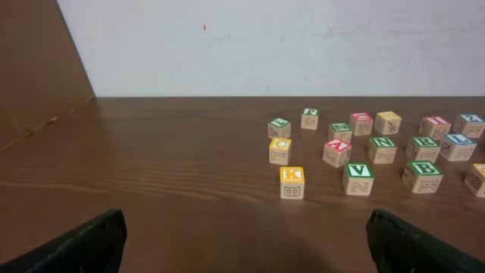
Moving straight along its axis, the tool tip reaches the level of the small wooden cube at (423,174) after 18.0 cm.
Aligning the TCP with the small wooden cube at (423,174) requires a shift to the right.
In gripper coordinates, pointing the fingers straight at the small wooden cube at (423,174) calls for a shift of 22.2 cm right and 10.3 cm down.
